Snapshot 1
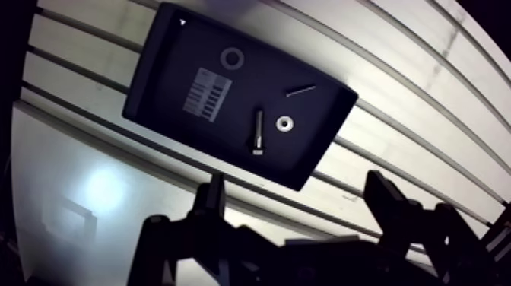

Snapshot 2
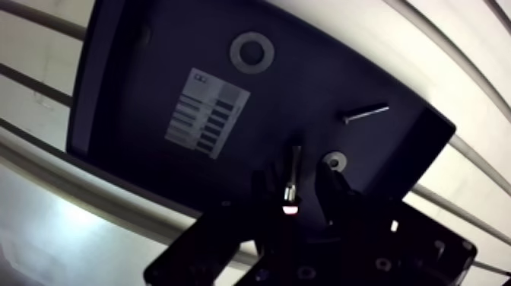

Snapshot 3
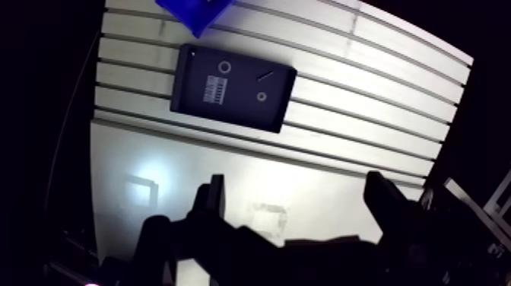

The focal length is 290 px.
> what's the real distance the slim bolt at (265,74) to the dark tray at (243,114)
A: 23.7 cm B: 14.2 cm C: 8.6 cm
C
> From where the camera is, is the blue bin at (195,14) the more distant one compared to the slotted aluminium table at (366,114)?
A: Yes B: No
B
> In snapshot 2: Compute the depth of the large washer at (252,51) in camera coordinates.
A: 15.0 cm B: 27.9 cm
A
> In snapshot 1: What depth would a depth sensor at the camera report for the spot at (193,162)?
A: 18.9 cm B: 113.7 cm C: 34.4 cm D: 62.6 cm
C
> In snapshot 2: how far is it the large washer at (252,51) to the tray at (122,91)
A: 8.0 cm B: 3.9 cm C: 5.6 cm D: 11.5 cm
A
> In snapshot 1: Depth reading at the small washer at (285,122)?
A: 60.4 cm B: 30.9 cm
B
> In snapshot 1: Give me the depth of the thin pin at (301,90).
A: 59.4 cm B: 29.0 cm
B
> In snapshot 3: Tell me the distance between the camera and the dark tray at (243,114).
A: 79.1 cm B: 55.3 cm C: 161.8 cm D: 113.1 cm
B
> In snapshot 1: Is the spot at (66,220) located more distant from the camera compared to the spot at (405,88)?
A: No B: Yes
B
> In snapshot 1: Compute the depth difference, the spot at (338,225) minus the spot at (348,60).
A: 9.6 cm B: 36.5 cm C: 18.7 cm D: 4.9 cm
A
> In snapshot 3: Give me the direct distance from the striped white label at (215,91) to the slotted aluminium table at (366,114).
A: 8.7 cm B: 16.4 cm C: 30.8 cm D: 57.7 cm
C
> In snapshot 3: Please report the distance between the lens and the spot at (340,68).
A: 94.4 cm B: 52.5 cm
B
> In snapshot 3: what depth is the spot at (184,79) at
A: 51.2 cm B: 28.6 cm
A
